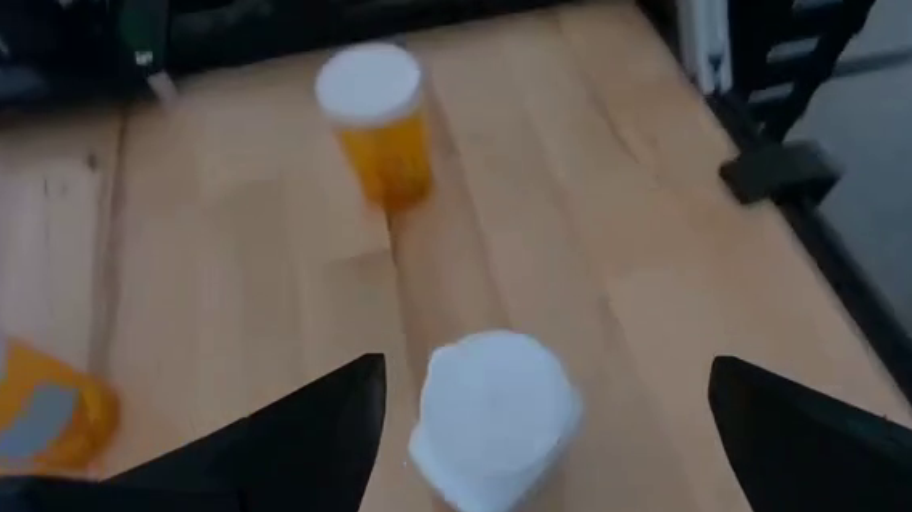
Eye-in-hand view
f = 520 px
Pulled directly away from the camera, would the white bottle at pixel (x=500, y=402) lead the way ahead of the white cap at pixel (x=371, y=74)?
No

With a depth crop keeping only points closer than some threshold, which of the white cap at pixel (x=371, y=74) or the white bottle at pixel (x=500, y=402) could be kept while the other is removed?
The white bottle

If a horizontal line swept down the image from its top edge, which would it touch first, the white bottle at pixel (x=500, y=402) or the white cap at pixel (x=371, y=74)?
The white cap

